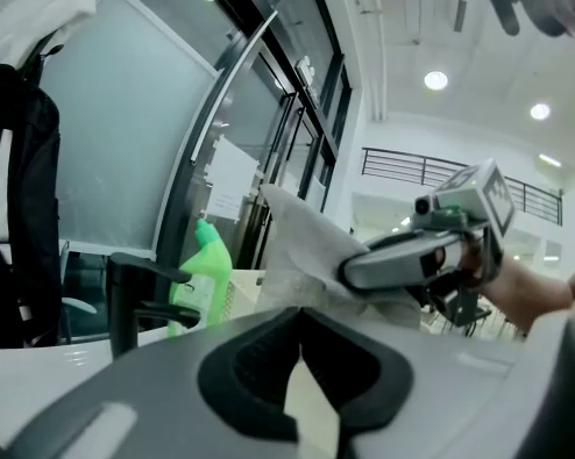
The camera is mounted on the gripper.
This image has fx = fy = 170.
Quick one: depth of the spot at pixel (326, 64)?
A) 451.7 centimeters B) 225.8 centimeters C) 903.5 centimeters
B
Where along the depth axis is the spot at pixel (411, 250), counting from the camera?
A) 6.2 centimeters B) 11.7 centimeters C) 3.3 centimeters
B
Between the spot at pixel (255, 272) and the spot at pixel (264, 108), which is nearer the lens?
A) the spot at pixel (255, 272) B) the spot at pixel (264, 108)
A
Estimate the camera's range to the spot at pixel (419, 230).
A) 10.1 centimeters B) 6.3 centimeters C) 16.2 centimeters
C
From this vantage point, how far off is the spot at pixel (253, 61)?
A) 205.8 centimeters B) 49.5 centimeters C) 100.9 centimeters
C
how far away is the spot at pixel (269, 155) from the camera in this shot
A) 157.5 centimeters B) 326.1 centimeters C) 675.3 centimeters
A
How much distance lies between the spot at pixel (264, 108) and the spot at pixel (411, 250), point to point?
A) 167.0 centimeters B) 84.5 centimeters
A
